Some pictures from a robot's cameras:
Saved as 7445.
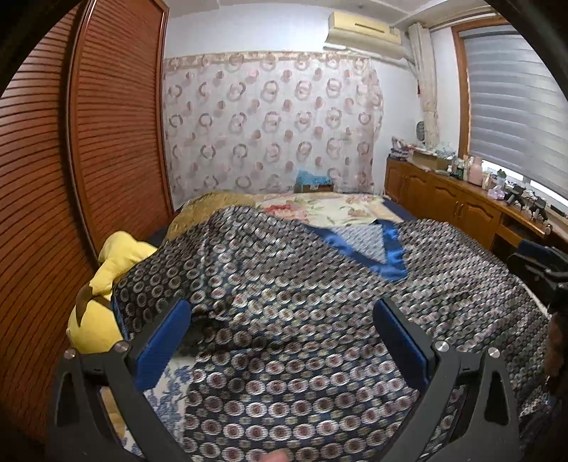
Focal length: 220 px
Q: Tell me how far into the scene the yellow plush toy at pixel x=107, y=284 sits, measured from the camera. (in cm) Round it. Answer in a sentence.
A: It's 37 cm away.
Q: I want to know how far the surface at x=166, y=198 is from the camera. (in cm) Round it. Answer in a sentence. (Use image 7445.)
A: Its depth is about 117 cm.
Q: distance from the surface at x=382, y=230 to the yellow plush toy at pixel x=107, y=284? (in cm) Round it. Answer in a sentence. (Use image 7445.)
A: They're about 63 cm apart.
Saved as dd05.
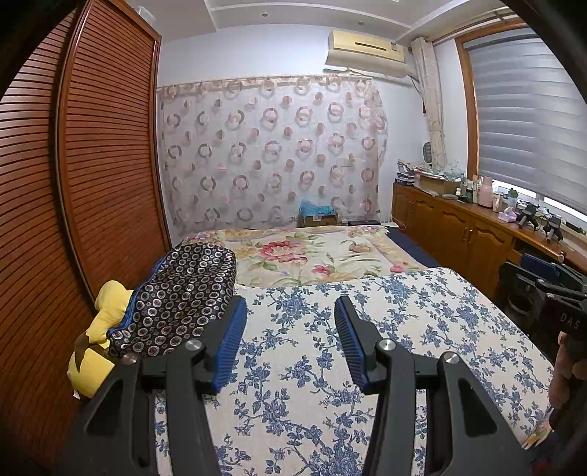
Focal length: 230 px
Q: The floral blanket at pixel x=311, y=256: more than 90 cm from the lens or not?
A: Yes.
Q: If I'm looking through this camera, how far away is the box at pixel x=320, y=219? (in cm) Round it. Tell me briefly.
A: Approximately 203 cm.
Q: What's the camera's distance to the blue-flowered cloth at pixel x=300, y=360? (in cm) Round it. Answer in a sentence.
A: It's 29 cm away.
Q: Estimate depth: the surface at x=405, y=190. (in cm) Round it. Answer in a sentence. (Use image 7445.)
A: The surface at x=405, y=190 sits about 192 cm away.
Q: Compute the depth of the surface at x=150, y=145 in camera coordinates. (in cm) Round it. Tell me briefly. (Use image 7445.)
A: 94 cm.
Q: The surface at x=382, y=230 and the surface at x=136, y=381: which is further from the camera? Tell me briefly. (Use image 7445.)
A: Looks like the surface at x=382, y=230.
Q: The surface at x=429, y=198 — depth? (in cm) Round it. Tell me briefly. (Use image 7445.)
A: Depth: 156 cm.
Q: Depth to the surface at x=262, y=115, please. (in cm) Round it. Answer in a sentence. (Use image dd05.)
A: The camera is 184 cm from the surface at x=262, y=115.
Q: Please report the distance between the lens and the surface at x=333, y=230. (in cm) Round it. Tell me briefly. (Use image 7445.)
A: About 43 cm from the camera.
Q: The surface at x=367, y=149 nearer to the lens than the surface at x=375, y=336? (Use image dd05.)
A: No.
